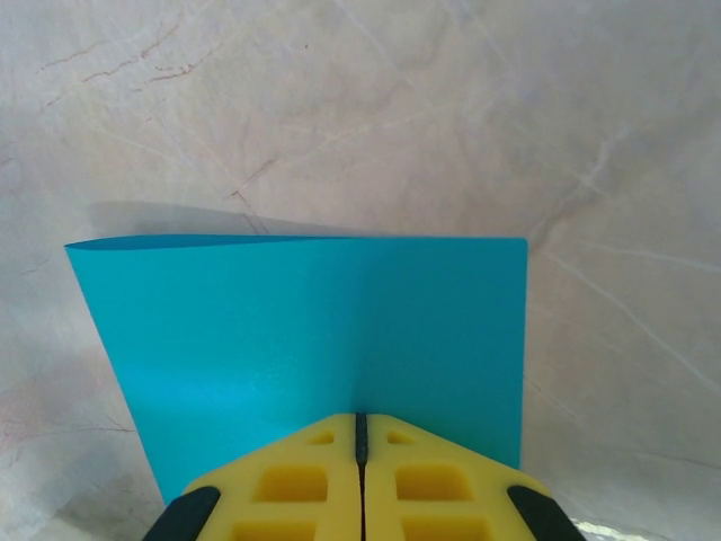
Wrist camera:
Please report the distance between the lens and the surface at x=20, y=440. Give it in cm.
16.6 cm
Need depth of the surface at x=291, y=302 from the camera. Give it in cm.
8.7 cm
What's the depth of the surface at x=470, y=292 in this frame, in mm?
72 mm
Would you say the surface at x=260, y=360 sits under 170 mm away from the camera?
Yes
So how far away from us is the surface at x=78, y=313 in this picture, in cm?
12.2 cm
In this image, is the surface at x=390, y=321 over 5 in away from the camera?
No
